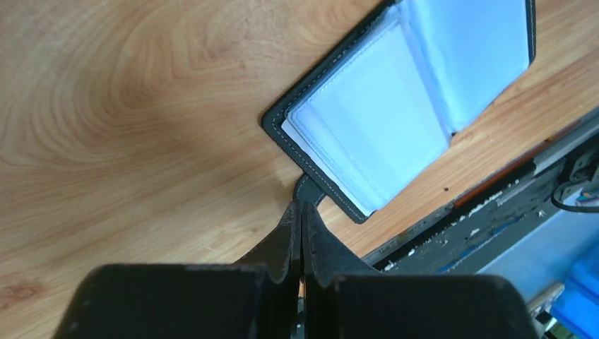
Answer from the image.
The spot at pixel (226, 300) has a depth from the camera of 3 centimetres.
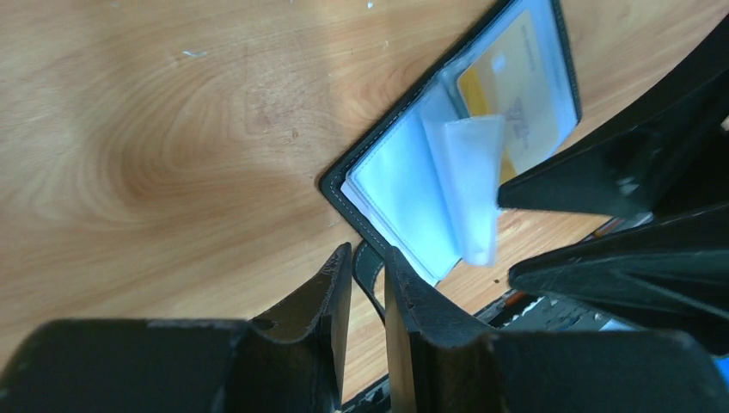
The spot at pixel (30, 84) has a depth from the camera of 10 centimetres.
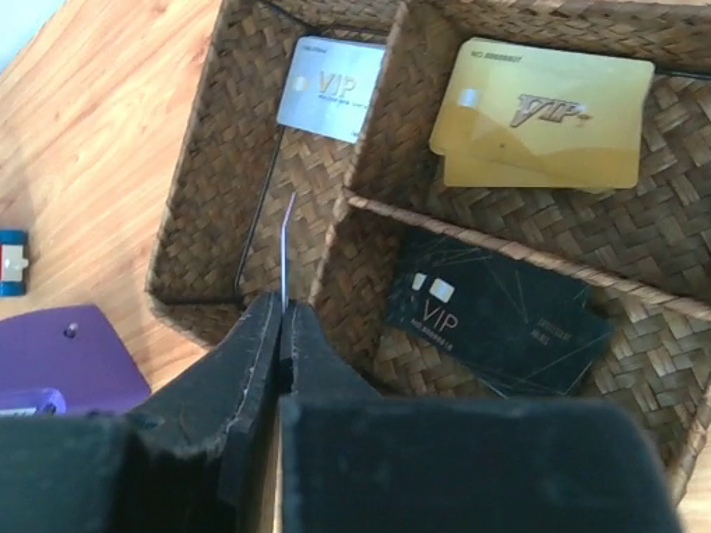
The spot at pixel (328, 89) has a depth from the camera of 35 centimetres.
